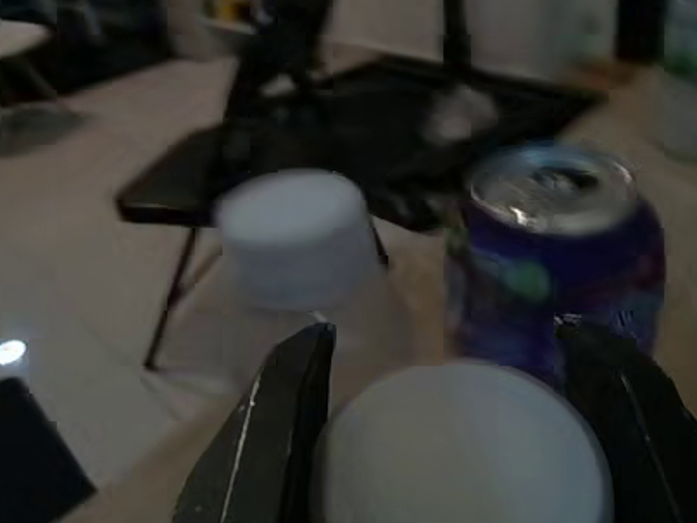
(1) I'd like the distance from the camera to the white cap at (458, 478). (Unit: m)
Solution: About 0.078 meters from the camera.
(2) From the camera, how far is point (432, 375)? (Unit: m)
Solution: Close to 0.090 meters.
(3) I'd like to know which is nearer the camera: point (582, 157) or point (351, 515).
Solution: Point (351, 515), it seems.
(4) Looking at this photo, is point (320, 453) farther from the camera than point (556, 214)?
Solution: No
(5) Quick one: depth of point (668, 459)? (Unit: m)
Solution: Point (668, 459) sits about 0.071 meters away.
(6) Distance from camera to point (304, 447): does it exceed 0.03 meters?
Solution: Yes
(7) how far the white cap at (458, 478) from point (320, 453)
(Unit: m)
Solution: About 0.016 meters apart.
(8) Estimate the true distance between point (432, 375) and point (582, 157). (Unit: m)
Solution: Straight line: 0.144 meters.
